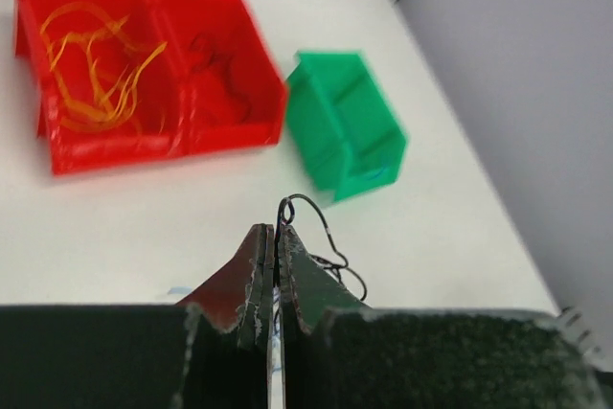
distance from the green plastic bin seen at (348, 112) to the red plastic two-compartment bin seen at (209, 90) is roughly 20.4 cm
The green plastic bin seen at (348, 112) is roughly 13.2 cm across.
The range from the camera to the green plastic bin seen at (348, 112) is 59.2 cm.
